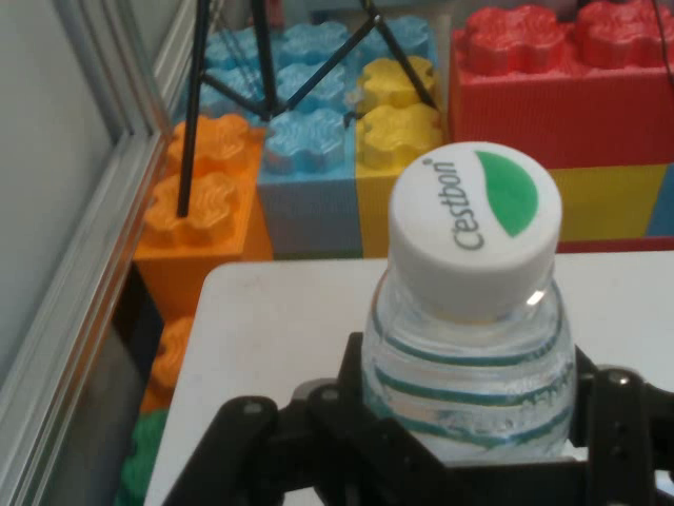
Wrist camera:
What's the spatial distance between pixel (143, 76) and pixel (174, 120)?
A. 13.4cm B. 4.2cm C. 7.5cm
A.
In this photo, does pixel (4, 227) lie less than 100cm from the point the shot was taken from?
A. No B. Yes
B.
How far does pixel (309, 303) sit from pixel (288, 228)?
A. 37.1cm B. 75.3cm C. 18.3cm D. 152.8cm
A.
